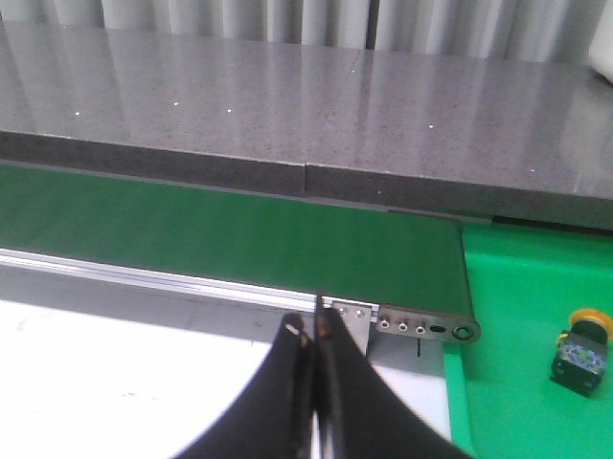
How far off is the spot at pixel [368, 271] from whoever took this picture (centimetres)? Answer: 42.7
How far off is the spot at pixel [257, 355] from whoever took this picture (centimetres)? Answer: 43.0
How far off is the spot at pixel [459, 206] from whoever took this picture (centimetres)? Answer: 54.1
How far off is the spot at pixel [442, 380] from whoever took this picture (centimetres)? Answer: 41.2
How far off is the spot at pixel [74, 23] from whoever took this picture (centimetres)? Answer: 118.4
How far off is the spot at pixel [323, 429] from whoever took this picture (centimetres)? Answer: 9.3
Let me know the depth of the spot at pixel [609, 210]. Give it in centimetres. Answer: 50.9
